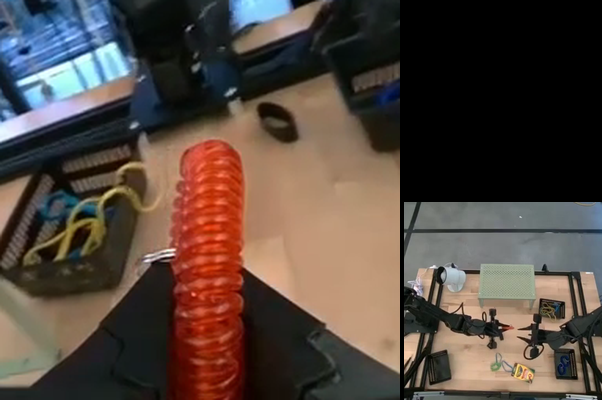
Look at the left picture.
Question: depth from camera for the orange-red coil at (207,246)
(Unit: inches)
Answer: 3

Question: For this image, determine the depth of pixel (5,112). (Unit: inches)
Answer: 111

Question: Find the depth of pixel (211,237). (Unit: inches)
Answer: 3

Question: Pixel (46,173) to the orange-red coil at (207,246), how far? (Unit: inches)
Answer: 17

